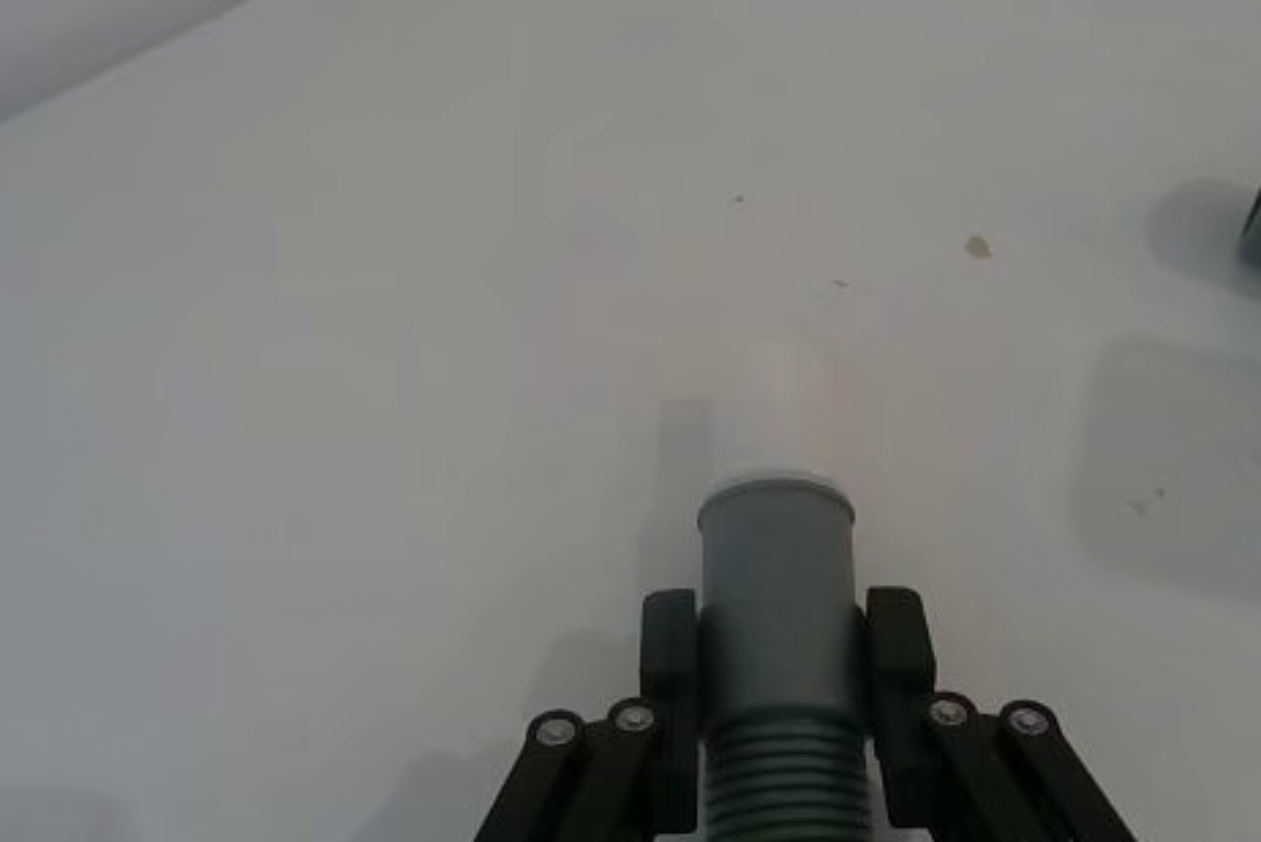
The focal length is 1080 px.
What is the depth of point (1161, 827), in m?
0.17
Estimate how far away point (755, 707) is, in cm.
15.2
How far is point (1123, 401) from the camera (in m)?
0.21
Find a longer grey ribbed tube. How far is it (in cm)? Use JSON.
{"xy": [785, 786], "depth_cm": 14.6}
